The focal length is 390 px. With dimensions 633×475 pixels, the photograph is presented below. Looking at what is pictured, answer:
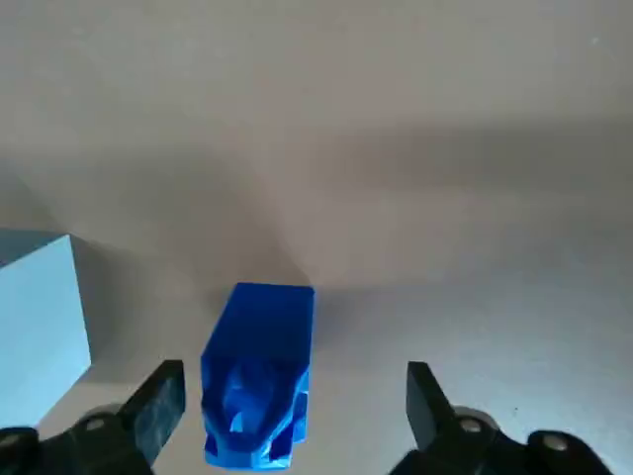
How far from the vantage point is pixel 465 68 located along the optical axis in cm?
17.7

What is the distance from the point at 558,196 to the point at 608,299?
0.235ft

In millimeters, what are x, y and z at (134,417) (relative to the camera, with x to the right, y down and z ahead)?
(-52, 49, 107)

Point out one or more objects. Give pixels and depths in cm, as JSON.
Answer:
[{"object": "blue toy", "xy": [257, 375], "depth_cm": 15.2}]

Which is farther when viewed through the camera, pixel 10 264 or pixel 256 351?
pixel 10 264

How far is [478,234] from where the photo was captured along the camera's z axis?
8.04 inches

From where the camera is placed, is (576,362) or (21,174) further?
(576,362)

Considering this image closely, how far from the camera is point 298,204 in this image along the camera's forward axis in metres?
0.202

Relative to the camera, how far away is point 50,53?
0.589 ft

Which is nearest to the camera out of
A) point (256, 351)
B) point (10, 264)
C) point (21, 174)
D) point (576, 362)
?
point (256, 351)

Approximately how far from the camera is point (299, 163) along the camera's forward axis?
0.194 m

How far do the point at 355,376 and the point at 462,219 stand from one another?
115mm

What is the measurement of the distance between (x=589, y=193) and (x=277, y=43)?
0.566 feet

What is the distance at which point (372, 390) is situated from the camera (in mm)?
242

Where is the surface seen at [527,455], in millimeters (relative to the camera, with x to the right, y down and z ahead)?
(51, 51, 92)

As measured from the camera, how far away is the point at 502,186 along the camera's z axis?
0.195m

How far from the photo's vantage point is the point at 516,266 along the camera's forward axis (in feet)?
0.688

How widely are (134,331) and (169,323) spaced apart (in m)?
0.024
